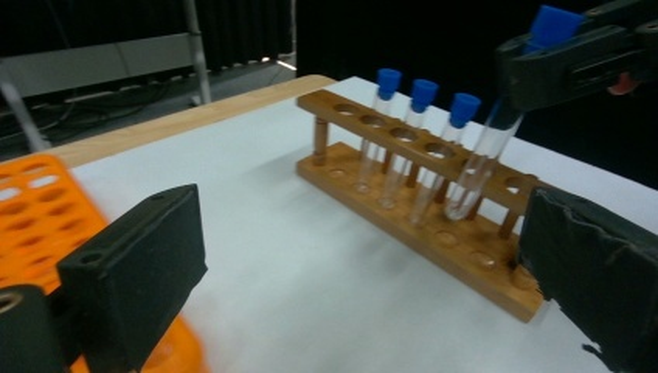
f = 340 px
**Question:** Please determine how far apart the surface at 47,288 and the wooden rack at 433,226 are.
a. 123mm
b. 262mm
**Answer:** b. 262mm

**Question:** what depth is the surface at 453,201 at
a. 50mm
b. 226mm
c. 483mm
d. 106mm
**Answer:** b. 226mm

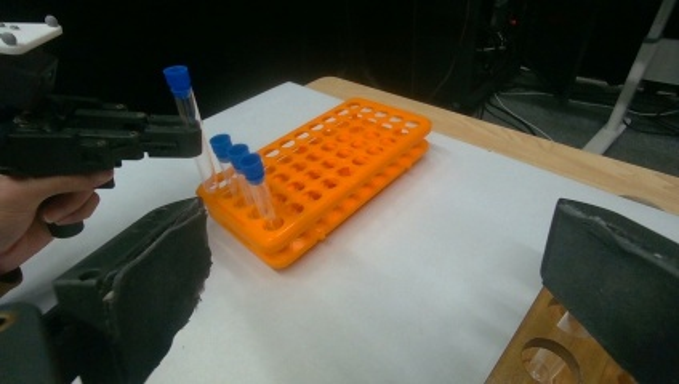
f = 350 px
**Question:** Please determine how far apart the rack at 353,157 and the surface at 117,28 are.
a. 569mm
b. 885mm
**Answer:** b. 885mm

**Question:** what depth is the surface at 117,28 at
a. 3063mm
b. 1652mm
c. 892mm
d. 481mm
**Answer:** c. 892mm

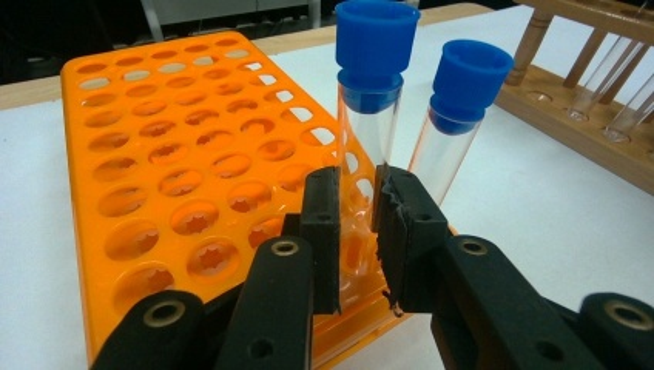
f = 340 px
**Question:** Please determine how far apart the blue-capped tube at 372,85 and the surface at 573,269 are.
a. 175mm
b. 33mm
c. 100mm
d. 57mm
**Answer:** a. 175mm

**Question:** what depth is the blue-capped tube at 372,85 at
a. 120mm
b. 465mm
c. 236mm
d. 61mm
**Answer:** d. 61mm

